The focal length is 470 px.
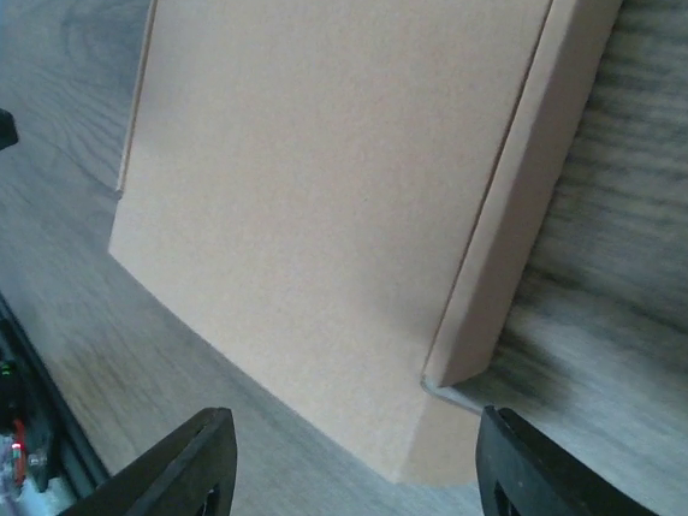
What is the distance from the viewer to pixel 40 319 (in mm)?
426

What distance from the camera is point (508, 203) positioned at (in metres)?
0.111

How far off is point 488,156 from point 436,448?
0.078 metres

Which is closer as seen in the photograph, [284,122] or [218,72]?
[284,122]

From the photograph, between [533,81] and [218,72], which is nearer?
[533,81]

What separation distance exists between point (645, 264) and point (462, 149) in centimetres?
5.5

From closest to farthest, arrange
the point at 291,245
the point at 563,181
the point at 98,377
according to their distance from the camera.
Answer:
1. the point at 563,181
2. the point at 291,245
3. the point at 98,377

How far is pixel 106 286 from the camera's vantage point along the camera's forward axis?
331 mm

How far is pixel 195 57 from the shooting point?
0.197m

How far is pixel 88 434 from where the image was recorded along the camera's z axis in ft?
1.154

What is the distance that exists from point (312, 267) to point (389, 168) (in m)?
0.039

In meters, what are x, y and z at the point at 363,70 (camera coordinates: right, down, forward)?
(0.006, -0.055, 0.137)

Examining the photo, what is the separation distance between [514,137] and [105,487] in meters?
0.104

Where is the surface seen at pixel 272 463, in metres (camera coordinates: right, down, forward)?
(-0.032, 0.093, 0.211)

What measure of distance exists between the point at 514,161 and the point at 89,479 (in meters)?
0.382

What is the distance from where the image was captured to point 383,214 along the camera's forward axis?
0.427ft

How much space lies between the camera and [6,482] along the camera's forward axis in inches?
17.34

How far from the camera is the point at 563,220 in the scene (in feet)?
0.428

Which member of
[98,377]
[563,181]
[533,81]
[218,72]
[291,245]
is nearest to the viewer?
[533,81]

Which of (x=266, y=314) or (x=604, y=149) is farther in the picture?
(x=266, y=314)

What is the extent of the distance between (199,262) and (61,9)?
0.347 m

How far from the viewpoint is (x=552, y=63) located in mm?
105

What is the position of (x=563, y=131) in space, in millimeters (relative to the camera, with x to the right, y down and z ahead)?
(58, -33, 122)
